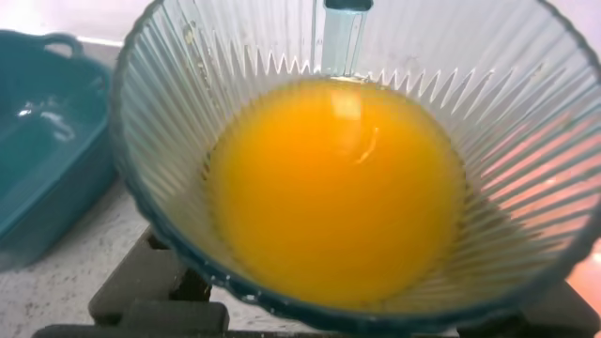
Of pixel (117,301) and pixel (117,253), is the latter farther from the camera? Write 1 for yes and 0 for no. 1
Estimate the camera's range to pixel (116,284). It's about 2.8 inches away.
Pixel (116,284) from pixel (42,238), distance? Estimated: 8.7 inches.
